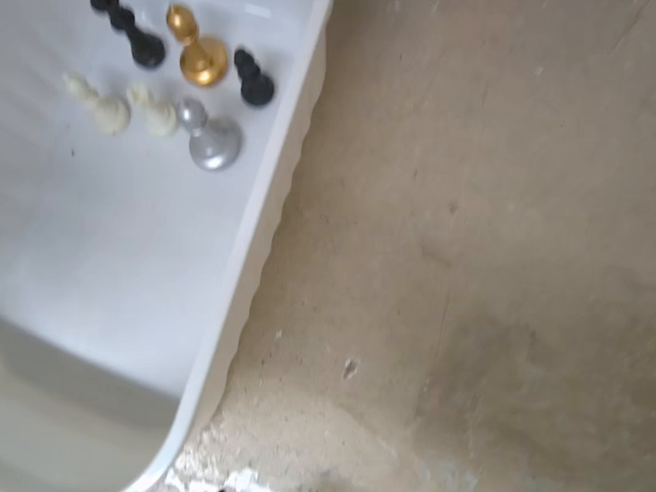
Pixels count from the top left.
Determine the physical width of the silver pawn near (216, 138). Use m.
Approximately 0.023 m.
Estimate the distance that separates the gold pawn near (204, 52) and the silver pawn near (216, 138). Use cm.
Approximately 4.2 cm.
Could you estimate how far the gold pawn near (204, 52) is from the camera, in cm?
Approximately 20.9 cm.
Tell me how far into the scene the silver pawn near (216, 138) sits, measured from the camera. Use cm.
Approximately 20.7 cm.
